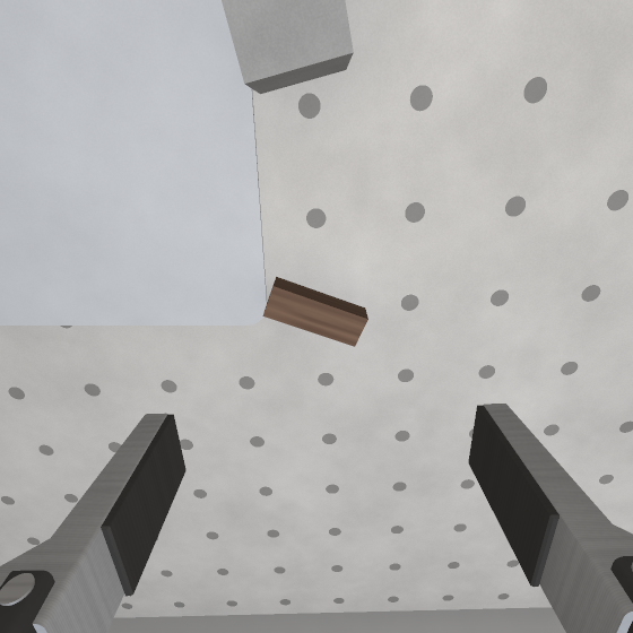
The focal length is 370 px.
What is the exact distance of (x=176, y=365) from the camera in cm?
23.9

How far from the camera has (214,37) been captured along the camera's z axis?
16.1cm

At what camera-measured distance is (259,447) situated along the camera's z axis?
10.64 inches

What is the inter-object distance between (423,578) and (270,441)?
21.2 cm

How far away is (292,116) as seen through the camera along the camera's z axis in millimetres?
176

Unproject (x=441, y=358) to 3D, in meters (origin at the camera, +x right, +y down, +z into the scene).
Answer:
(0.079, 0.027, 0.236)

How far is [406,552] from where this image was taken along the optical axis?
1.063ft

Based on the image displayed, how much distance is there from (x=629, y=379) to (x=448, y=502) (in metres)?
0.155

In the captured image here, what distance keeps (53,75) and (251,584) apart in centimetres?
40.7

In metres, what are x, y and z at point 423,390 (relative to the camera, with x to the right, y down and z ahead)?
(0.071, 0.049, 0.247)

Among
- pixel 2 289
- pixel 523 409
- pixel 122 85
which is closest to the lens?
pixel 122 85

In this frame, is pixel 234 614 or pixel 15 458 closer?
pixel 15 458

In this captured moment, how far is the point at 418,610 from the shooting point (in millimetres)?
365

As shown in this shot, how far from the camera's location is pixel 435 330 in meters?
0.227

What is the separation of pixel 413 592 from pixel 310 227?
0.357 metres

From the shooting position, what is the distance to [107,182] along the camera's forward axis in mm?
188

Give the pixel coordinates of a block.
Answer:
(315, 312)

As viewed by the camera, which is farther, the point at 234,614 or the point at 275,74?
the point at 234,614
